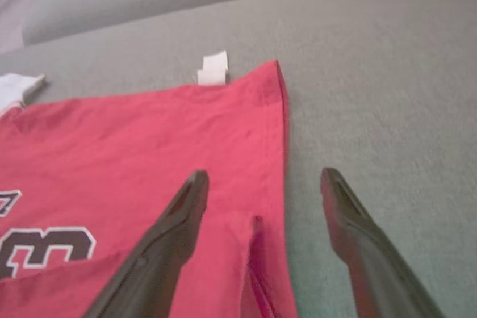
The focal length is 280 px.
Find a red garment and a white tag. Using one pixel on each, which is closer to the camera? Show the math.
Red garment: pixel (61, 181), depth: about 22.3 cm
White tag: pixel (210, 78), depth: about 26.5 cm
Comparison: 22.3 < 26.5
Closer to the camera: red garment
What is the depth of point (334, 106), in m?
0.23
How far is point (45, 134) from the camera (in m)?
0.26
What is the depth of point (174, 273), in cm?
7.4
